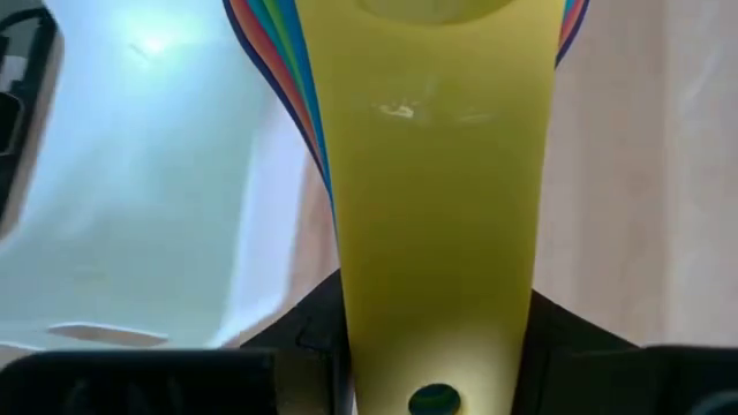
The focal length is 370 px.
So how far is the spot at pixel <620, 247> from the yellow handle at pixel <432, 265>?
about 0.188 meters
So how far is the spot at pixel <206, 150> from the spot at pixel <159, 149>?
about 0.035 meters
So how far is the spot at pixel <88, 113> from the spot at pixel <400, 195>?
about 0.296 meters
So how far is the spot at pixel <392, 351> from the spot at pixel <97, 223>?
about 0.256 meters
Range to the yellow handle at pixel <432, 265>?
about 0.061 meters
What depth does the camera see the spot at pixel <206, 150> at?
about 0.245 meters
